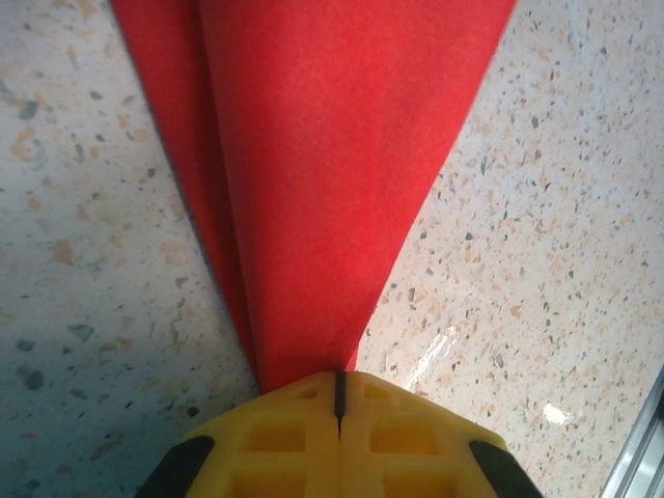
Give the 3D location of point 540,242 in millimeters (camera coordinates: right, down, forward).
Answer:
(70, -2, 135)

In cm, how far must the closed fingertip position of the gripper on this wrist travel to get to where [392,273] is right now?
3.3

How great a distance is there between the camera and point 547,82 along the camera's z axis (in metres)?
0.131

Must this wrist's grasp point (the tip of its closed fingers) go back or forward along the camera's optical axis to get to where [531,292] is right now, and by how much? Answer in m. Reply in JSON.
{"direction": "forward", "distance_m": 0.042}

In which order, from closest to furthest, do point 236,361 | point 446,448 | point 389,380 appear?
point 446,448
point 236,361
point 389,380

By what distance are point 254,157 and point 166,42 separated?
24 mm

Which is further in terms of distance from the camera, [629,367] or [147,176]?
[629,367]

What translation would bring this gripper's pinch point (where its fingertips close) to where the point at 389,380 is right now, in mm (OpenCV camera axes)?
(14, 0, 12)

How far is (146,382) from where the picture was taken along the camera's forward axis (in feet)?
0.243

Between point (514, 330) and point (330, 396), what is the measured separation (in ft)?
0.265

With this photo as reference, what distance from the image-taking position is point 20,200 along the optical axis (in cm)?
6.2

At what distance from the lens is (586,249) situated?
5.96 inches

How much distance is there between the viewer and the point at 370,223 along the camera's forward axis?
84mm

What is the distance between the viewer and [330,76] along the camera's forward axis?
0.069m

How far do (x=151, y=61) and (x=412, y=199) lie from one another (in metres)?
0.057

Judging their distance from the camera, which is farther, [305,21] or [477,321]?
[477,321]

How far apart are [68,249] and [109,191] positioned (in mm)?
12

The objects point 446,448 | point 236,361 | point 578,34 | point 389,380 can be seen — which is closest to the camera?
point 446,448

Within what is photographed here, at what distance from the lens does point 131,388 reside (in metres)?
0.073

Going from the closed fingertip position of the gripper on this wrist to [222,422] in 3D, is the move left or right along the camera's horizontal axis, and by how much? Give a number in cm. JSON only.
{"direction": "left", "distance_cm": 2.0}

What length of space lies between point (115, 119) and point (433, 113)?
6.1 centimetres

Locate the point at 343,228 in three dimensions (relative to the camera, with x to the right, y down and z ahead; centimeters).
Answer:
(0.2, -0.4, 8.0)

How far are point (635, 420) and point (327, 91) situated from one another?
0.699ft

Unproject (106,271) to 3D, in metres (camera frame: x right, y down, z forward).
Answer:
(-0.039, 0.004, 0.069)

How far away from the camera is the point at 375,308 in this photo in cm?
10.0

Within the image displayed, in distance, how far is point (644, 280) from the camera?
180mm

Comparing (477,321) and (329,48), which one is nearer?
(329,48)
